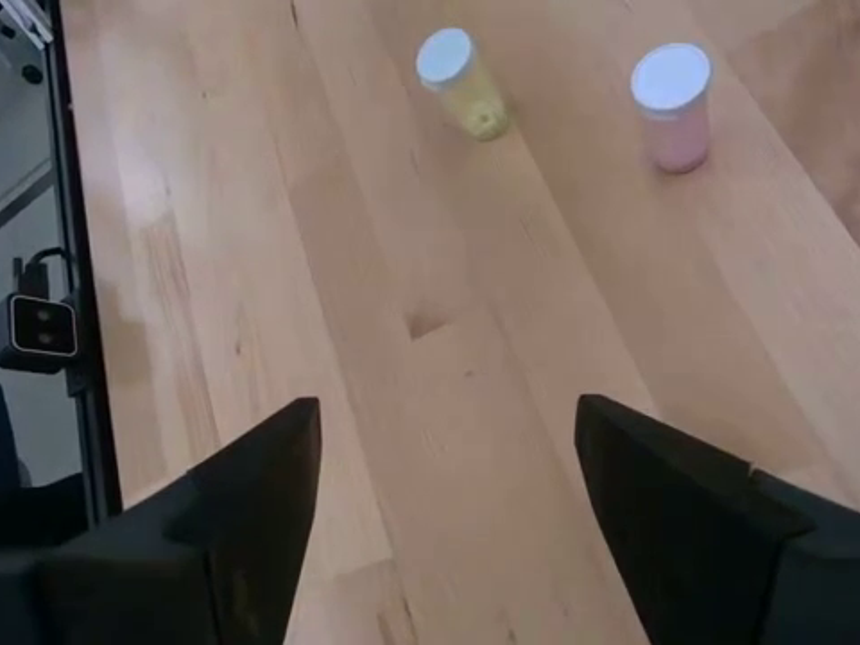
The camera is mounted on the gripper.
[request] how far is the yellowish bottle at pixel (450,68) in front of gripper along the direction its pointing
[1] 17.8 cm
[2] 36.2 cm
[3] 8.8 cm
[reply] 1
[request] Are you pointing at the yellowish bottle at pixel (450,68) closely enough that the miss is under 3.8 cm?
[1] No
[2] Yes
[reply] 1
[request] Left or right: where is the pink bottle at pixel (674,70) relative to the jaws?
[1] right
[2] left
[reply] 1
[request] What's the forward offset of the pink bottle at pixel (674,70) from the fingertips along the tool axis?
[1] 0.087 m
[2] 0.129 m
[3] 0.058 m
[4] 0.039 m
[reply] 2
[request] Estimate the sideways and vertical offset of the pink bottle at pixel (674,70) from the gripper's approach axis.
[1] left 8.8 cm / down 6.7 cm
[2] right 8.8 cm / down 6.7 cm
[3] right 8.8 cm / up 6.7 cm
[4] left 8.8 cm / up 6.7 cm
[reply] 3
